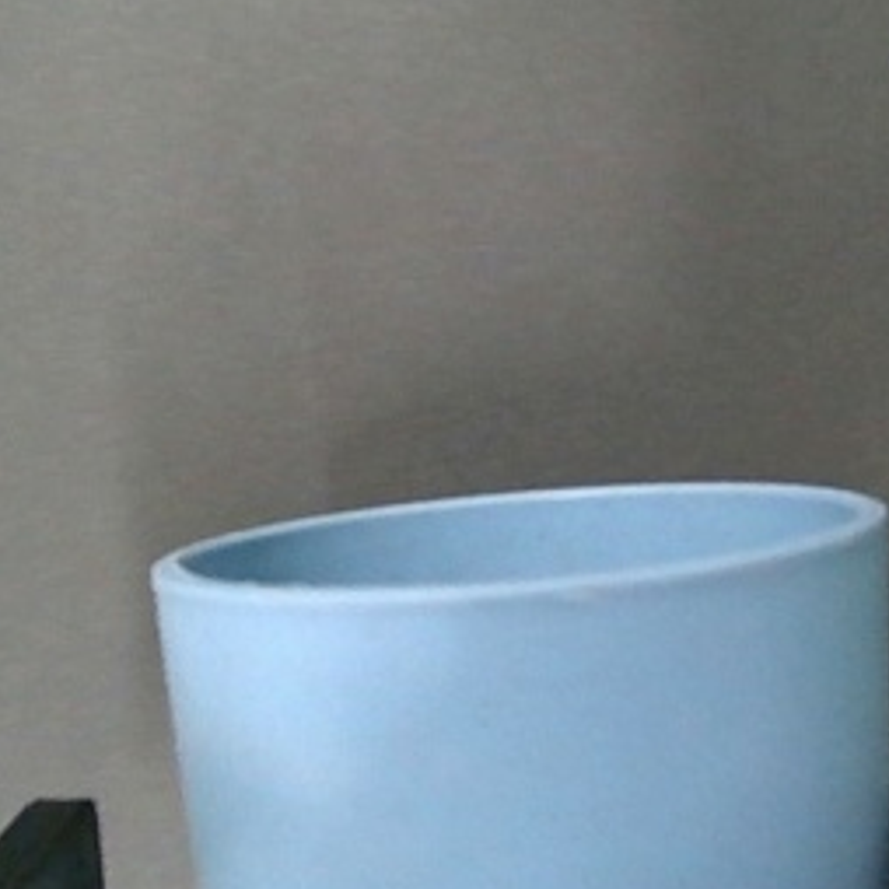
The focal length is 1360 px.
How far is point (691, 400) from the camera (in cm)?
19.2
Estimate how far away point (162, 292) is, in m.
0.194
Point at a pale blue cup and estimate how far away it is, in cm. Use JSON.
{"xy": [540, 768], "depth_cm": 11.8}
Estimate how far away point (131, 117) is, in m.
0.197
